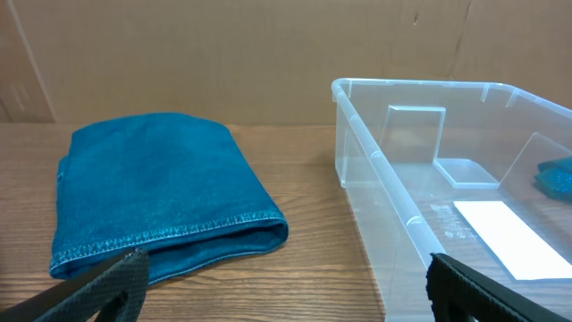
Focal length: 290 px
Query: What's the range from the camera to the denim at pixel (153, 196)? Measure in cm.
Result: Roughly 30.4cm
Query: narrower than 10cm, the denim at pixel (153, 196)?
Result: No
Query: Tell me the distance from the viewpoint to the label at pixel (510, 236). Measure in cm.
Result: Roughly 34.5cm
